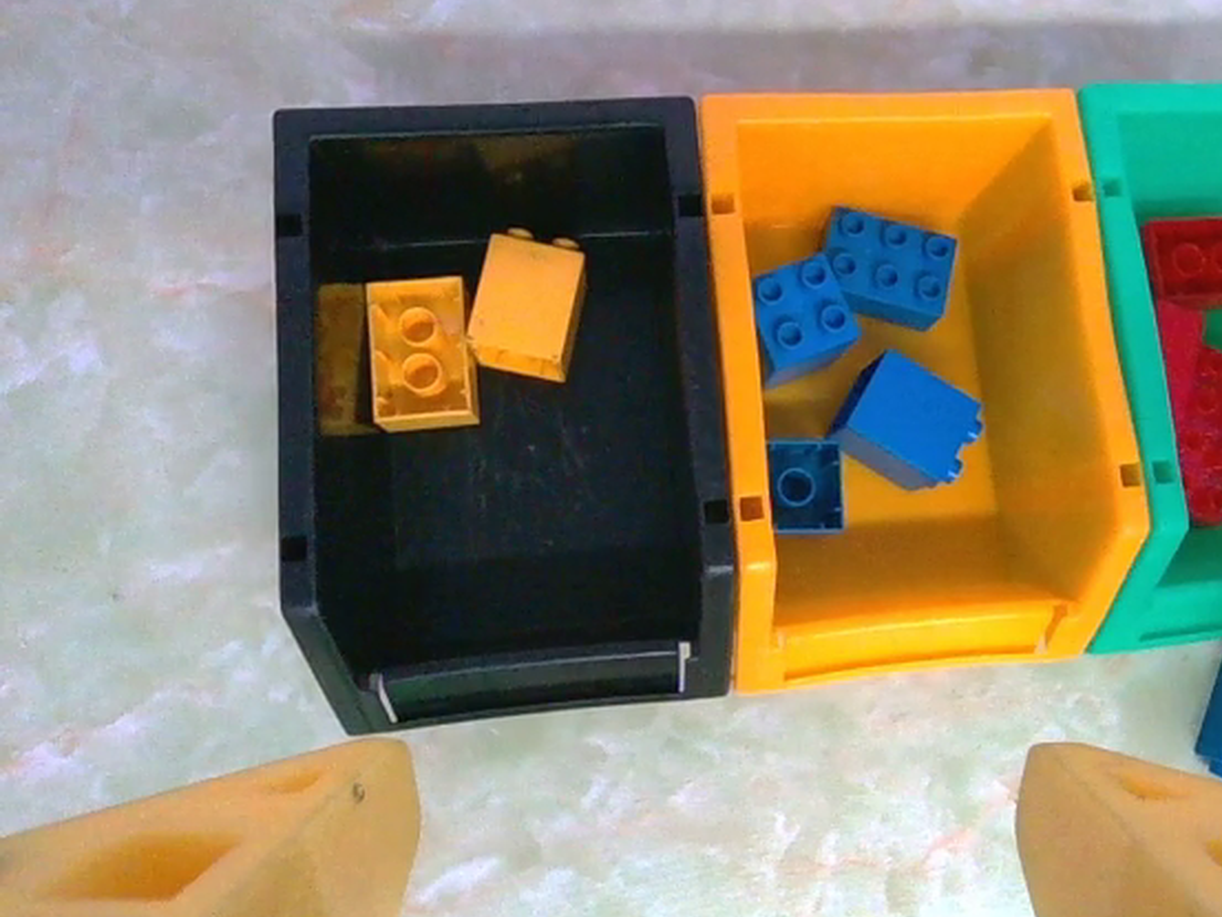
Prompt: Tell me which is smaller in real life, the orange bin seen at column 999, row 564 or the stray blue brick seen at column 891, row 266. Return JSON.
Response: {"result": "stray blue brick"}

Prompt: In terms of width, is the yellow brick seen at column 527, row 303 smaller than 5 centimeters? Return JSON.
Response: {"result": true}

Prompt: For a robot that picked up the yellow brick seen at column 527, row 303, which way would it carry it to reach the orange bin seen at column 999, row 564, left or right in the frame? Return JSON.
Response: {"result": "right"}

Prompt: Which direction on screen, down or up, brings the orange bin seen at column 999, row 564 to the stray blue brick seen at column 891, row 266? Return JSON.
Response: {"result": "up"}

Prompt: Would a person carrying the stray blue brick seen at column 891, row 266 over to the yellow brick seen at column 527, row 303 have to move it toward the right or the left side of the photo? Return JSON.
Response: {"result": "left"}

